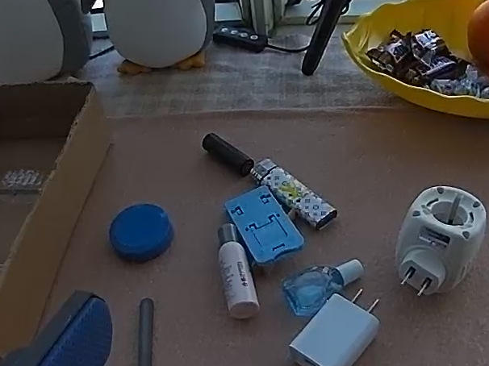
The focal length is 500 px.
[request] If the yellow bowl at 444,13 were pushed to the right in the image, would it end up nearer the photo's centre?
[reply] No
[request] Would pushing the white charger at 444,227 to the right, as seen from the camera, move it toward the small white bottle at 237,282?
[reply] No
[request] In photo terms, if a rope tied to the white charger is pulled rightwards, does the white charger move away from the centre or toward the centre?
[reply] Away from the centre
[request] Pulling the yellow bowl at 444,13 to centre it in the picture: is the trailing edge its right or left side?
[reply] Right
